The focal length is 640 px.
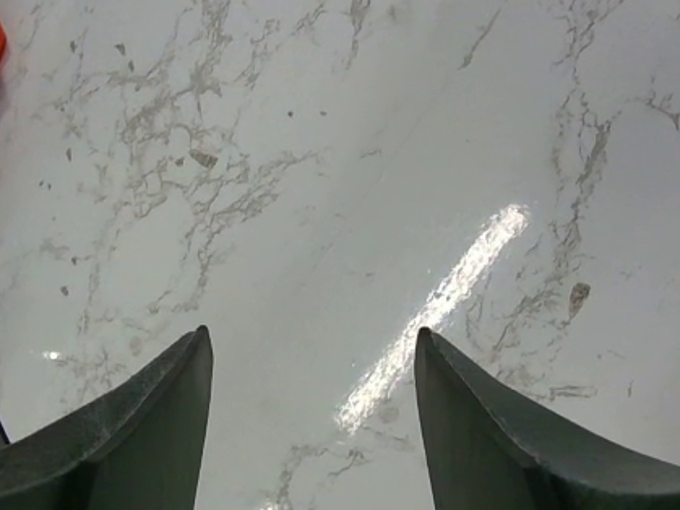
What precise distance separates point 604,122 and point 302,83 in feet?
0.540

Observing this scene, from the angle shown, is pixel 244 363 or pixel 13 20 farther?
pixel 13 20

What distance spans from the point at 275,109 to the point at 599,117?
0.179m

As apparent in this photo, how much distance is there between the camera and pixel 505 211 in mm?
288

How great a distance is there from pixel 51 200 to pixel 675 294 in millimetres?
435

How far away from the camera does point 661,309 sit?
0.821 ft

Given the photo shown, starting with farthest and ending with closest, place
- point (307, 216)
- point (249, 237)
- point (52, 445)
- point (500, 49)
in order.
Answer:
point (249, 237) > point (307, 216) > point (500, 49) > point (52, 445)

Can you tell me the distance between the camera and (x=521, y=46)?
28.9 cm

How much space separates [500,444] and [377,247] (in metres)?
0.240

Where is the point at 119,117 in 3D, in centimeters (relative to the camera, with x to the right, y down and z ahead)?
(-15.8, -9.8, 44.8)

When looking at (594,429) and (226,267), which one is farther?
(226,267)

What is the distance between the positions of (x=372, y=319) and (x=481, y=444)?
0.756ft

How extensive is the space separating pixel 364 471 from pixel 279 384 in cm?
6.8

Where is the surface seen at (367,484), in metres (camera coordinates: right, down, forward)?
(0.014, 0.115, 0.317)

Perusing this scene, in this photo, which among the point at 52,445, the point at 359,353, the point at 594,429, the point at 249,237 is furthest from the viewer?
the point at 249,237

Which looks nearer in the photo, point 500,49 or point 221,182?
point 500,49

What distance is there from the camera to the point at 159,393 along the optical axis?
0.104m

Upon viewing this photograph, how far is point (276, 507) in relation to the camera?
348 millimetres

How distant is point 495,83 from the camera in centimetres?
29.4

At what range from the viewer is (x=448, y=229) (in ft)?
0.992

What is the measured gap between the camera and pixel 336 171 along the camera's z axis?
13.41 inches

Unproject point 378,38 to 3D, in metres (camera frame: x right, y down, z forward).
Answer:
(0.020, -0.112, 0.331)

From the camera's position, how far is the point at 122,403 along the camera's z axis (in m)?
0.100
